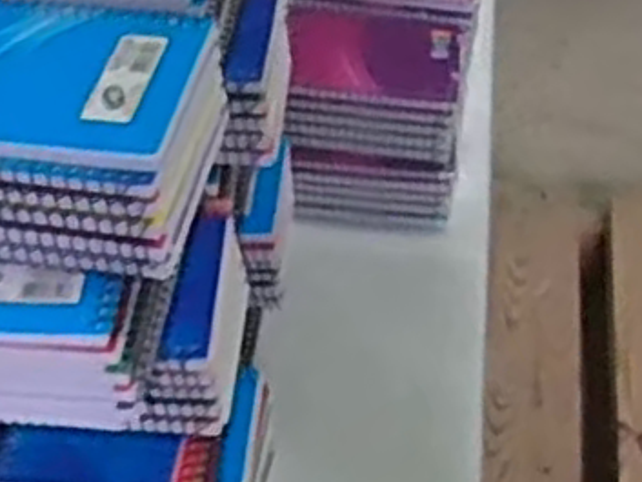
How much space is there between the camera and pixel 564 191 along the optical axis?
1.85 m

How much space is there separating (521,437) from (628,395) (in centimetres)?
18.1

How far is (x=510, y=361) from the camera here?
4.799 ft

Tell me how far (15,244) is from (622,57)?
194.2cm

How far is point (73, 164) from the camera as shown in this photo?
0.40m

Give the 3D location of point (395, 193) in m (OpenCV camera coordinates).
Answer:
(0.049, -0.031, 0.741)

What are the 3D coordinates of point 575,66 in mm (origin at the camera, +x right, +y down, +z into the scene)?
(516, -353, 2234)

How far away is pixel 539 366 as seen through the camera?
146.5 centimetres

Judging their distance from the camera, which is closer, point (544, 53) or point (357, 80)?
point (357, 80)

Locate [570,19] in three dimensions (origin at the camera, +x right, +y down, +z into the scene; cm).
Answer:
(50.7, -45.1, 223.7)

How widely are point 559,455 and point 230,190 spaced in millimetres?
914

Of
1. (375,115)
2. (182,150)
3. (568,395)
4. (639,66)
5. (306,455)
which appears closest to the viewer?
(182,150)

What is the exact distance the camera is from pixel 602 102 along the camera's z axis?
221.8 cm

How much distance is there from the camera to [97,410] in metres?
0.46

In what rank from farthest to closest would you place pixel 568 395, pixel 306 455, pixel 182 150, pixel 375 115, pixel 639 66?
pixel 639 66, pixel 568 395, pixel 375 115, pixel 306 455, pixel 182 150

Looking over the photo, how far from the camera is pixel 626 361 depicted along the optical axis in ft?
4.95

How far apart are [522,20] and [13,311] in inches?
76.72

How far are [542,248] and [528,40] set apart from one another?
0.80m

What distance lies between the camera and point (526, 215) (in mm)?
1590

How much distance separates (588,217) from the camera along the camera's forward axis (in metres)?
1.67

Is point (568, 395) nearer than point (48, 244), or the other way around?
point (48, 244)

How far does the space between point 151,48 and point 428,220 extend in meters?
0.35

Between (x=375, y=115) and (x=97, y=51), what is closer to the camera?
(x=97, y=51)
